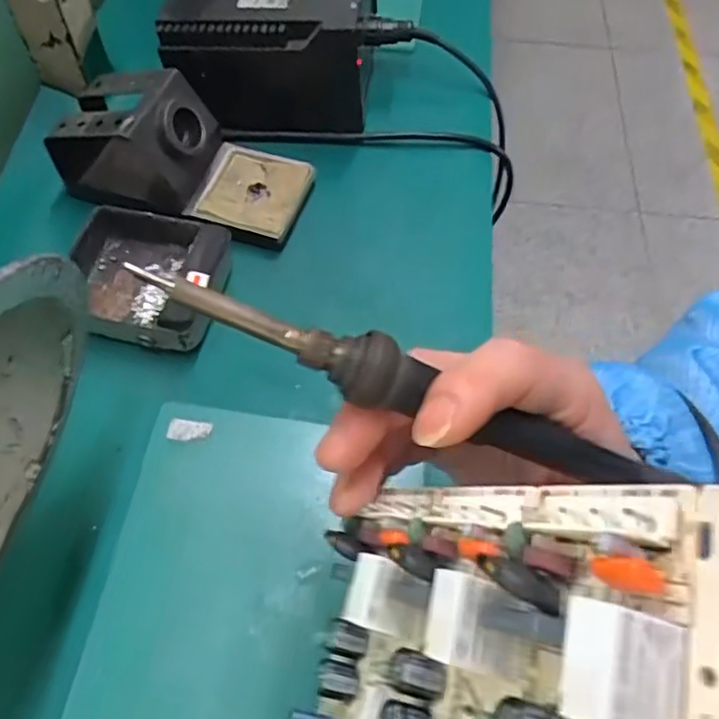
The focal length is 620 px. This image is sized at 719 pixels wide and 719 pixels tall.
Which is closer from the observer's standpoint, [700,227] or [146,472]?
[146,472]

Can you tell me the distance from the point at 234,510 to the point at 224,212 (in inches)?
7.33

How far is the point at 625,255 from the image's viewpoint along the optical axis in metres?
1.337

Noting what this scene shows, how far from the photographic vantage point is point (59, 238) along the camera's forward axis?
1.375 ft

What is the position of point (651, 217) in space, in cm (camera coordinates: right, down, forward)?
(63.4, -31.2, 135.7)

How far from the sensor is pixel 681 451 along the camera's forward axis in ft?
0.841

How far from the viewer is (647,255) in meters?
1.330

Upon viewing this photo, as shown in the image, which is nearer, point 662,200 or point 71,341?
point 71,341

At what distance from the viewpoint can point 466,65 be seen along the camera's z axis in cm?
46.1

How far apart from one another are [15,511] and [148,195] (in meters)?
0.241

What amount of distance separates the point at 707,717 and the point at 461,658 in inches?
1.90

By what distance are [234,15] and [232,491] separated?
299 millimetres

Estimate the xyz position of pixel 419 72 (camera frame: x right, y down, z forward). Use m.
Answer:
(0.048, -0.230, 0.476)

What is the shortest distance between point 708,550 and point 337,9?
37.2cm

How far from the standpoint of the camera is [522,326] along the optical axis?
4.098 ft

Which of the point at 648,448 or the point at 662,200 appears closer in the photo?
the point at 648,448

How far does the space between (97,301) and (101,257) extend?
0.115 ft

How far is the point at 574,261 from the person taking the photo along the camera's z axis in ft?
4.372

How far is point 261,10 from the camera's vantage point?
38.1 cm

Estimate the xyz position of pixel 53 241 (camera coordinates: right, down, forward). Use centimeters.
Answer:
(-21.6, -8.3, 41.9)

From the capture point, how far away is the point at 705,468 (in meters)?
0.252

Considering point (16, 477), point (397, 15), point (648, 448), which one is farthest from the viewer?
point (397, 15)

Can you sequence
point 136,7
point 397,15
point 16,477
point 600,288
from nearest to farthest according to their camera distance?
point 16,477, point 136,7, point 397,15, point 600,288
